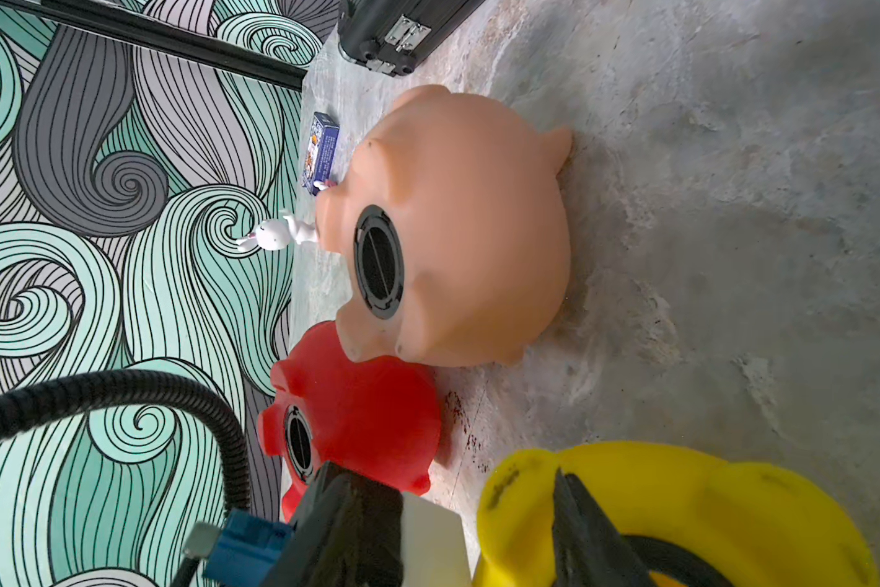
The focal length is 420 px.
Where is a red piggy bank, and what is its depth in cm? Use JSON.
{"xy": [357, 416], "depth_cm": 23.7}
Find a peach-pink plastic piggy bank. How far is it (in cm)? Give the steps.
Location: (444, 214)
Edges: (440, 365), (445, 87)
Span in pixels = √((445 − 440)² + (365 − 87)²) = 278 px
Physical span ≈ 10.2 cm
Distance = focal length × physical span / span in pixels = 420 × 10.2 / 278 = 15.4 cm
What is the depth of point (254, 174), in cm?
73.7
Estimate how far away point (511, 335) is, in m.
0.166
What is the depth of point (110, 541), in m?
0.600
